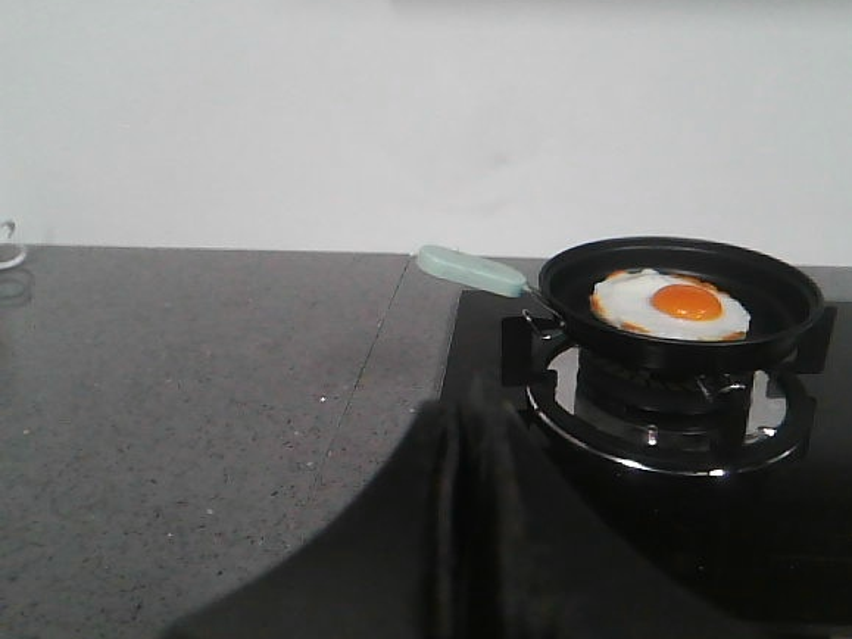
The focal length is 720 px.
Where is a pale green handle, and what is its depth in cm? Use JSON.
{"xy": [489, 276], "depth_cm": 40.7}
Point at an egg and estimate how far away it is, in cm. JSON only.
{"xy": [649, 302], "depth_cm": 45.2}
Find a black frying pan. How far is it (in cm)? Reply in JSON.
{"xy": [776, 292], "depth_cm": 46.6}
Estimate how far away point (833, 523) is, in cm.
37.3
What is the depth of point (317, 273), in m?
0.703
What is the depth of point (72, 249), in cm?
75.7
